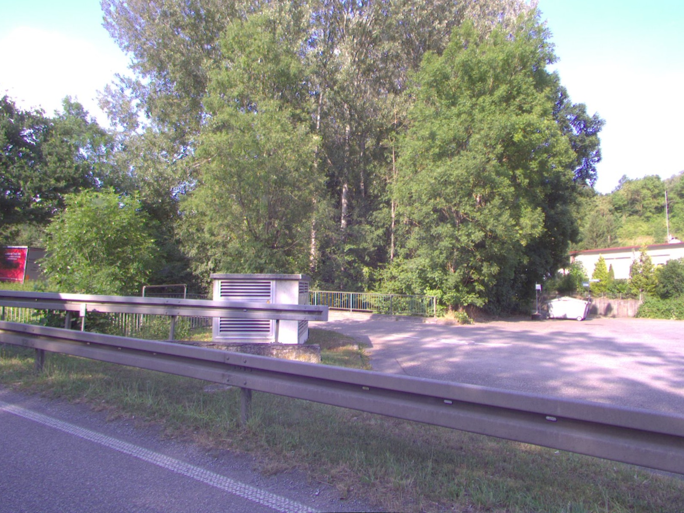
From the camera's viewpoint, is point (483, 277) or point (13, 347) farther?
point (483, 277)

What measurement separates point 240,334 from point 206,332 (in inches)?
119

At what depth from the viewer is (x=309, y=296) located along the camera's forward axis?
12.7 m

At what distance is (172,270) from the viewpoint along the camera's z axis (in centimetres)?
2962

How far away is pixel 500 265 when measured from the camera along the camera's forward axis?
2107 centimetres

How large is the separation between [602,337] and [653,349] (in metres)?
2.95

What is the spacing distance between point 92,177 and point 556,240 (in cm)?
3035

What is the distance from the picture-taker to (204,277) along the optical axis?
29034 millimetres

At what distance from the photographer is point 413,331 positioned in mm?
16563

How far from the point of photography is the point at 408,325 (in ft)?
61.1

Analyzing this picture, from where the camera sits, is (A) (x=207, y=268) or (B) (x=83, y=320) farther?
(A) (x=207, y=268)

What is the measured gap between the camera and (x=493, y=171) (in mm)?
19226

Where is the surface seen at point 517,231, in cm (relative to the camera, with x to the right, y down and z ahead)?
(840, -113, 1974)

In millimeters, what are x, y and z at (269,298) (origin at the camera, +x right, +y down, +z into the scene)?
(-1698, 950, 9993)

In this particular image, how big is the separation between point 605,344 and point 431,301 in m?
8.43

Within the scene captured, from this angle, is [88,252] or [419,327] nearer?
[88,252]

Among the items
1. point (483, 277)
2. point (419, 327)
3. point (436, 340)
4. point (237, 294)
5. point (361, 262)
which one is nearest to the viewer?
point (237, 294)

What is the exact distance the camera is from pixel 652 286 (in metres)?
38.8

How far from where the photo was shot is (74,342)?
5527mm

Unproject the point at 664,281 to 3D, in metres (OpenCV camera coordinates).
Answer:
(29.14, 2.18, 36.77)

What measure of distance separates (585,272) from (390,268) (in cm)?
3198

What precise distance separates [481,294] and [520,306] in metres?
9.77

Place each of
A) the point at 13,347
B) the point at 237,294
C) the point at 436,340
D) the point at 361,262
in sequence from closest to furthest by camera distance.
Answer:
the point at 13,347 → the point at 237,294 → the point at 436,340 → the point at 361,262
